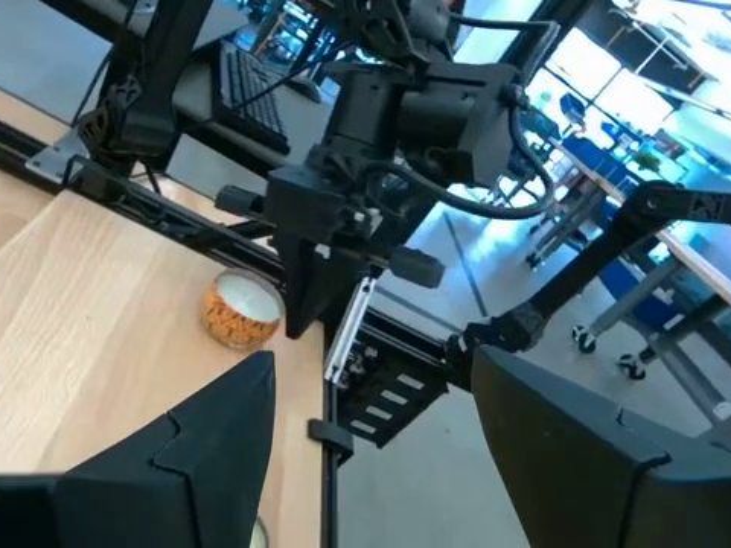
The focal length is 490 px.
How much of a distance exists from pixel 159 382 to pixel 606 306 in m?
4.646

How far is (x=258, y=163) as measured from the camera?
3.017ft

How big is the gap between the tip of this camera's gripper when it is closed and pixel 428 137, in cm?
24.3

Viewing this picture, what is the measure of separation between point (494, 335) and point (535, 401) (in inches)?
29.55

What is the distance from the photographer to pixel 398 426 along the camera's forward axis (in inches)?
33.15

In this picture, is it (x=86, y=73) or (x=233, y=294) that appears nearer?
(x=233, y=294)

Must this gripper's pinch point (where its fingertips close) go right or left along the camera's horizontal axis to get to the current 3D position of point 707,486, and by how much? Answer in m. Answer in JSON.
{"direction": "right", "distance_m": 0.033}

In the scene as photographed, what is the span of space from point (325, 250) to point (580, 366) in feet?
11.925

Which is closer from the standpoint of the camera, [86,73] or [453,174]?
[453,174]

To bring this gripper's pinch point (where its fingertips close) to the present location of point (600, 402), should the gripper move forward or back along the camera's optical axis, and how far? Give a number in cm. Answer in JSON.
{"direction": "back", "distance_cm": 3.0}

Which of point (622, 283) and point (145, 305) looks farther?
point (622, 283)

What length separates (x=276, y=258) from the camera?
2.443ft

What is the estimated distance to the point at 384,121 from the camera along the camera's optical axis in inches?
13.62

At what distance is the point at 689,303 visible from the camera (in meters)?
3.752

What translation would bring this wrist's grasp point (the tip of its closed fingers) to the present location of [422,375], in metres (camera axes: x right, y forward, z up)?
(0.088, 0.682, -0.141)

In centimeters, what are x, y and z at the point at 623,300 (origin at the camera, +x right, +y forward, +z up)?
(195.1, 390.0, -20.4)

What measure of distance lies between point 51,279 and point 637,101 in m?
5.583

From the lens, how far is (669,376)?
174.59 inches

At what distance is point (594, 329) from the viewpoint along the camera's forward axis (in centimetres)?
399.2

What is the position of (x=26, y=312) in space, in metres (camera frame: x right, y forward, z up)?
(-0.210, 0.286, -0.024)

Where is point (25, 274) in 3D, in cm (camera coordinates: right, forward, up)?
(-22.6, 30.7, 0.0)

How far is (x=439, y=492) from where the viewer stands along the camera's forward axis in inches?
73.69

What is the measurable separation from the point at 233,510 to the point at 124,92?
620mm

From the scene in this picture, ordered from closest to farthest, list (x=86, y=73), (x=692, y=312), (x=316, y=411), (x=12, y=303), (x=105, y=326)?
(x=12, y=303) → (x=105, y=326) → (x=316, y=411) → (x=86, y=73) → (x=692, y=312)

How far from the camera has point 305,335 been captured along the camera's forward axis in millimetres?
685

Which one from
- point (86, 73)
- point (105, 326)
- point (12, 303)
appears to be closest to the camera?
point (12, 303)
